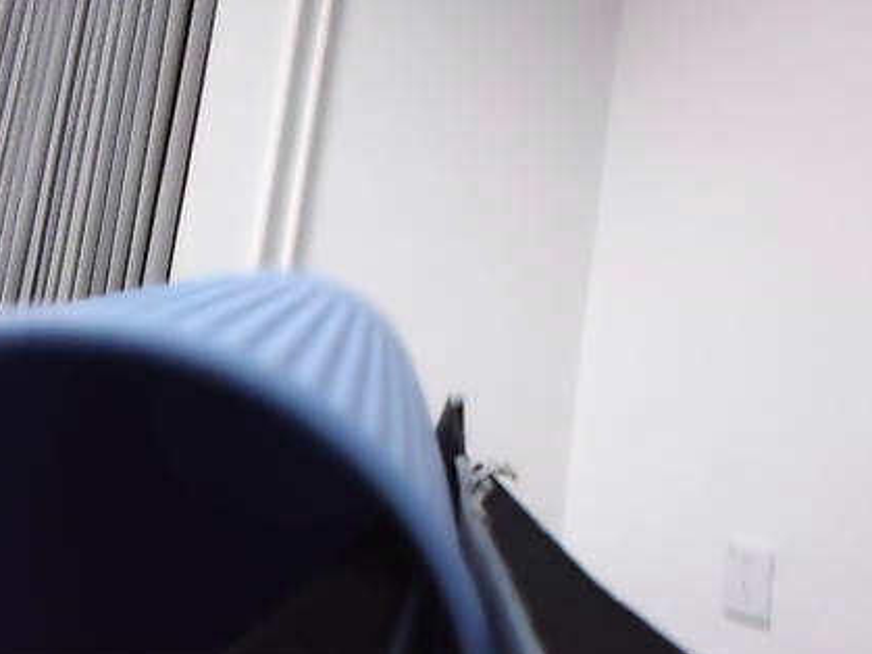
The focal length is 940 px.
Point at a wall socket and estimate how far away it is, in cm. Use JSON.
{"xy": [748, 584], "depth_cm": 127.9}
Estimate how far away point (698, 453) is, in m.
1.395
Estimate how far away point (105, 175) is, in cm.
162.3
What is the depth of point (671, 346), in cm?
147.9
